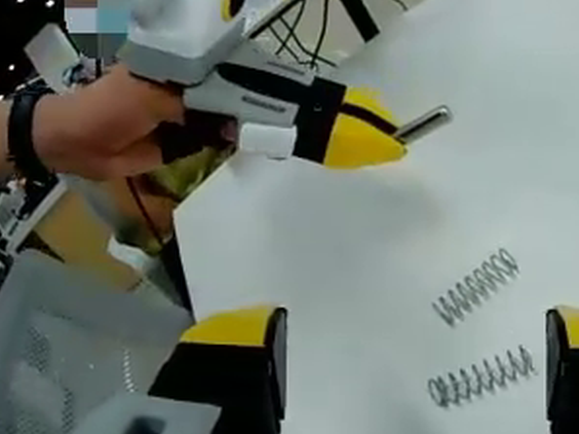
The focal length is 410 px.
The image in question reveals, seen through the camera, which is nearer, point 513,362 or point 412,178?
point 513,362

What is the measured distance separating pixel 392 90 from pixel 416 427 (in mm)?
354

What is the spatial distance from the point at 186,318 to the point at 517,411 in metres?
0.309

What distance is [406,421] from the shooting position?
194 mm

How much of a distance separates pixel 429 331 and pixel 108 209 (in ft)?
3.333

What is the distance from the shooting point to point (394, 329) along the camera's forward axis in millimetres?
237

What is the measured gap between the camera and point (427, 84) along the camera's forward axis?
39.6 centimetres

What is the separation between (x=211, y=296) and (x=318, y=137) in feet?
0.715

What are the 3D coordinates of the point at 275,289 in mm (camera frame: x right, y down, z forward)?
(-13, 58, 333)

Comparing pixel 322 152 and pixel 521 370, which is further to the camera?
pixel 322 152

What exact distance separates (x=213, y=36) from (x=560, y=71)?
0.281 meters

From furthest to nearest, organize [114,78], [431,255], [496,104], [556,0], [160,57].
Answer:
[556,0] → [496,104] → [431,255] → [114,78] → [160,57]

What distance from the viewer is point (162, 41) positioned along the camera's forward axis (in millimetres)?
199

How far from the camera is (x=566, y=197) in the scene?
0.684 feet

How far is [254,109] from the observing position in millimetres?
221

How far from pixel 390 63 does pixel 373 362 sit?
38.7cm

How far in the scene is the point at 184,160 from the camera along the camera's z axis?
1005 millimetres

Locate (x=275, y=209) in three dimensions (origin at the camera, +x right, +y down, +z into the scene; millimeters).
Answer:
(-14, -7, 413)

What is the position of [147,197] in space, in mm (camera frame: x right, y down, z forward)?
(-354, -34, 981)

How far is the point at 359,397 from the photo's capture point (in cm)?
22.1

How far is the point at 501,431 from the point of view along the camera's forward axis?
0.158 meters

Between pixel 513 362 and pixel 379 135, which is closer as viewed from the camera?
pixel 513 362

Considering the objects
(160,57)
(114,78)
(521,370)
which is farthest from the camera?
(114,78)
